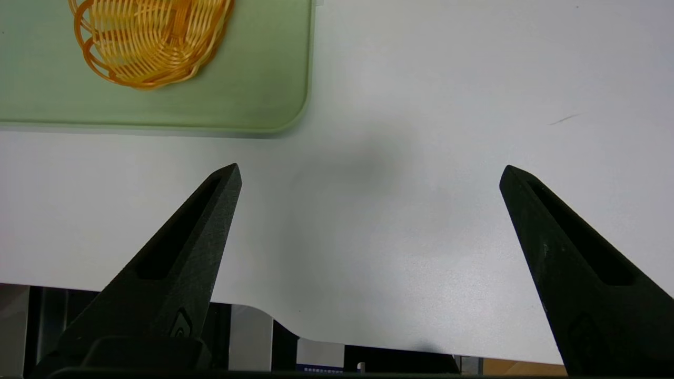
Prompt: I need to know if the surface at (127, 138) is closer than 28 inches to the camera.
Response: Yes.

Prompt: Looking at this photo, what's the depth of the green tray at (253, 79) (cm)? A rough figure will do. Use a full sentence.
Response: The distance between the lens and the green tray at (253, 79) is 29 centimetres.

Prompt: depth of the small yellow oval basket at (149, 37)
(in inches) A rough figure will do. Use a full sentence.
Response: The camera is separated from the small yellow oval basket at (149, 37) by 11 inches.

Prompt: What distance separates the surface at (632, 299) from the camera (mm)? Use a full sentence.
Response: The surface at (632, 299) lies at roughly 66 millimetres from the camera.

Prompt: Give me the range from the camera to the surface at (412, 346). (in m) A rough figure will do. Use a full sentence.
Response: The surface at (412, 346) lies at roughly 0.27 metres from the camera.

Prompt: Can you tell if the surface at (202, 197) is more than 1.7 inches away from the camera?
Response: Yes.

